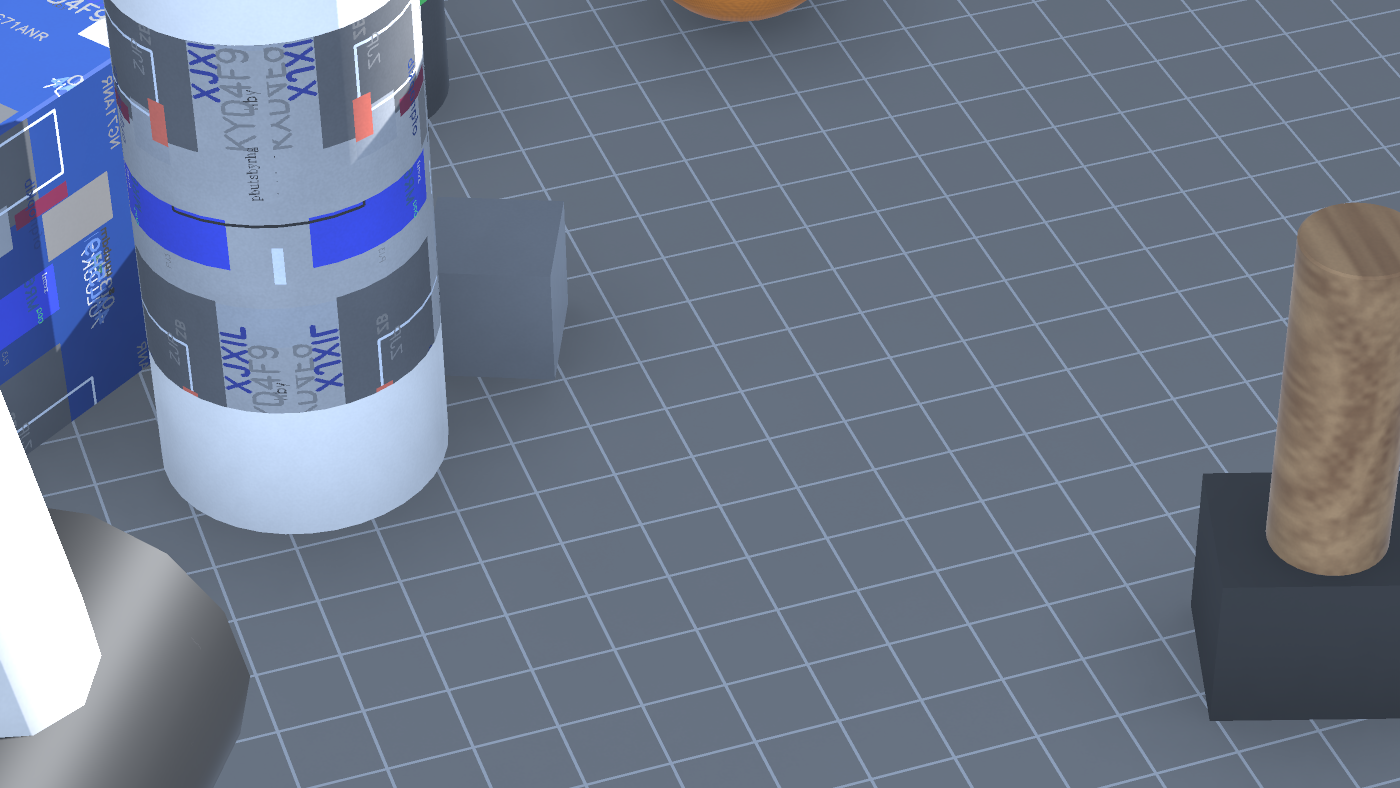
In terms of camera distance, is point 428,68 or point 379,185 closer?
point 379,185

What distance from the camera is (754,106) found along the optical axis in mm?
1132

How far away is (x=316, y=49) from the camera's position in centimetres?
89.3

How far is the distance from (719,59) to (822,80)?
33 mm

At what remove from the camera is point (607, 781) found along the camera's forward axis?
0.909 m

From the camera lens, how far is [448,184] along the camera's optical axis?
1.102 meters

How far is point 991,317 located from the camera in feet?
3.444

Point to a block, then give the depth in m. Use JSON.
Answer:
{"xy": [501, 286], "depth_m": 1.012}

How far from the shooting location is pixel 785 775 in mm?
910

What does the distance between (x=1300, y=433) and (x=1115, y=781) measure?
0.317ft

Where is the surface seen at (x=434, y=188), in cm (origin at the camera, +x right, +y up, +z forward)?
(-7.7, 5.9, 110.1)

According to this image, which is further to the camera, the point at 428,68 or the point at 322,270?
the point at 428,68

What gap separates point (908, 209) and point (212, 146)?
0.254 meters

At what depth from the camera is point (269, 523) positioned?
0.979 meters

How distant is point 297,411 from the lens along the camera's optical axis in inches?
37.63

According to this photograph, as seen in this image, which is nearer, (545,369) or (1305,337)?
(1305,337)

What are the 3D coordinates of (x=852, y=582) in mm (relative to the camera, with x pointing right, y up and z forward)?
(39, -48, 964)

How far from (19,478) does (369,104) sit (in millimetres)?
277
